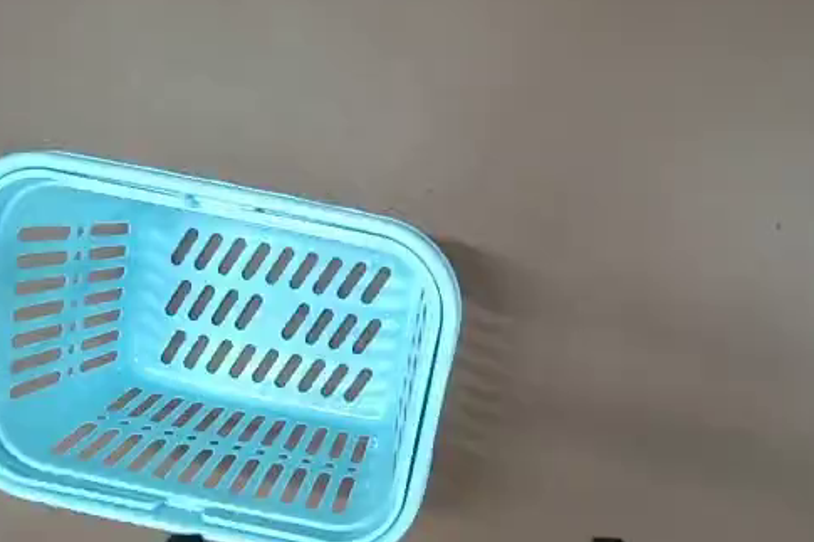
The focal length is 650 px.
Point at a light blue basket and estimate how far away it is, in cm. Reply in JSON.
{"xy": [215, 359], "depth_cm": 60.6}
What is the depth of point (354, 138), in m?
0.56
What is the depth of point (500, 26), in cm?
53.1
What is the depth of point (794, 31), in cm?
52.1
